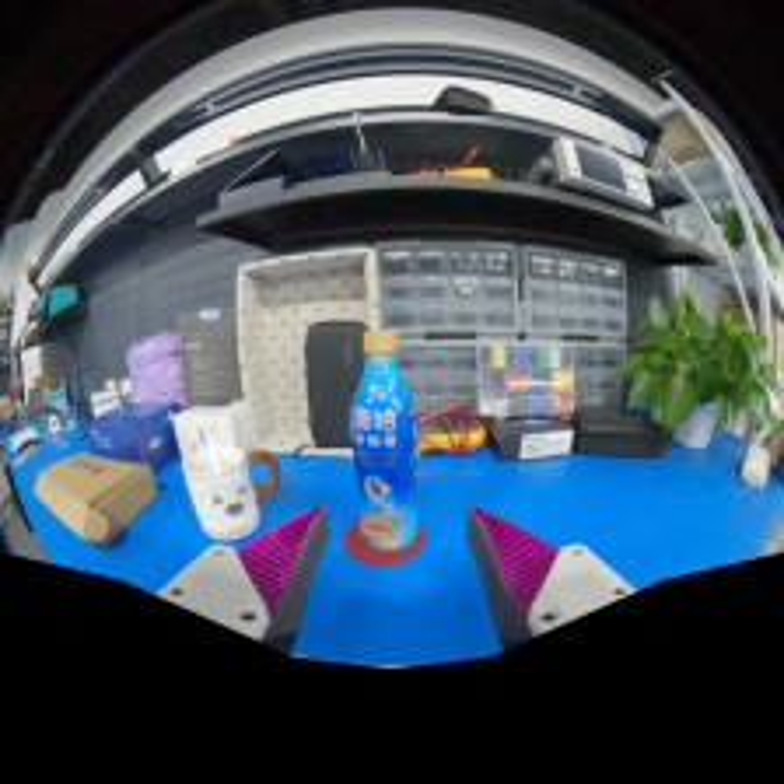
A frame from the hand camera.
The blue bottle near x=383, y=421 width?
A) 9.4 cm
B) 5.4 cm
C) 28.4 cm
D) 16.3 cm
B)
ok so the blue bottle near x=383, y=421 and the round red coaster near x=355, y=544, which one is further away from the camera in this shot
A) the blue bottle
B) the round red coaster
B)
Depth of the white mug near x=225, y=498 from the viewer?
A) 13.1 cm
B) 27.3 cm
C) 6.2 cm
B)
